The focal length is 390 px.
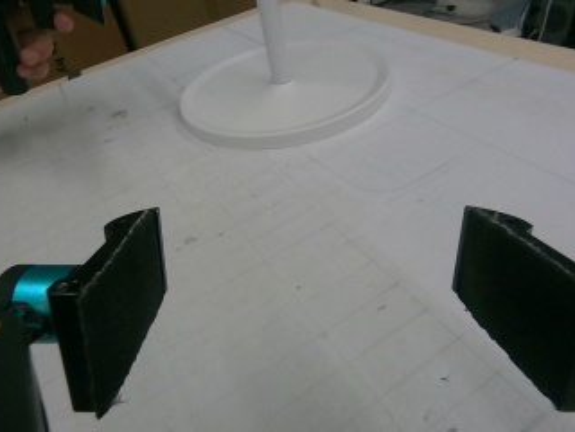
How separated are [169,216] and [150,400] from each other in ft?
0.419

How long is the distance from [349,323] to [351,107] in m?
0.193

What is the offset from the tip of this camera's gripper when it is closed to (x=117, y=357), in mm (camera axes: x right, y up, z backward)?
(-36, -21, 39)

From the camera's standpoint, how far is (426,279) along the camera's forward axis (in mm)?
197

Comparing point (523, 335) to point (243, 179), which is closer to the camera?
point (523, 335)

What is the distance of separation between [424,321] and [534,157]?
147mm

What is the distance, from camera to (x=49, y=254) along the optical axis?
0.257m

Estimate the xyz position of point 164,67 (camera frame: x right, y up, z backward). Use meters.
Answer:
(-0.160, 0.193, -0.499)

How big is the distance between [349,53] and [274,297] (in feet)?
0.997

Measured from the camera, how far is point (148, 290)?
0.290 feet

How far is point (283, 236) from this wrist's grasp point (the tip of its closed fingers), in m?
0.124

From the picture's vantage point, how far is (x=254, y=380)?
6.74 inches

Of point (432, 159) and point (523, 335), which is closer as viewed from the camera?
point (523, 335)

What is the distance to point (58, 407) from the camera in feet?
0.587

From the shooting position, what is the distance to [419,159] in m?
0.273

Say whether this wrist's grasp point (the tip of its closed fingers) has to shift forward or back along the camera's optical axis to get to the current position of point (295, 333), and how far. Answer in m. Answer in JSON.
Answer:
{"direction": "forward", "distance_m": 0.073}

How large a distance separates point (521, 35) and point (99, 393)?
1750mm

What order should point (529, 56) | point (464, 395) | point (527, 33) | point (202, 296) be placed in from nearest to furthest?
point (464, 395), point (202, 296), point (529, 56), point (527, 33)

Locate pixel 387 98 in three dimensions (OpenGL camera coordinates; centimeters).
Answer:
(8.6, 10.2, -34.2)

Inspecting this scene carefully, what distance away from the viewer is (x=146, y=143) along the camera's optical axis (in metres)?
0.354

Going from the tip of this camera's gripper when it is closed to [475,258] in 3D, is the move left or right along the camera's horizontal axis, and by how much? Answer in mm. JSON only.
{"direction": "right", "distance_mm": 41}

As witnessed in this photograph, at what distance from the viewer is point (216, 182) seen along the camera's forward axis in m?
0.289

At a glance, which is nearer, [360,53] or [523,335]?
[523,335]

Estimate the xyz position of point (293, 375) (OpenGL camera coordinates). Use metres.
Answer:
(0.003, -0.069, -0.170)

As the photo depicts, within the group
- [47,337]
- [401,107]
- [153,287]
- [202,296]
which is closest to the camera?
[47,337]

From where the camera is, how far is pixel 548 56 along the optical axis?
13.95 inches

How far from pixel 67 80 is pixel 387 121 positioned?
46.2 cm
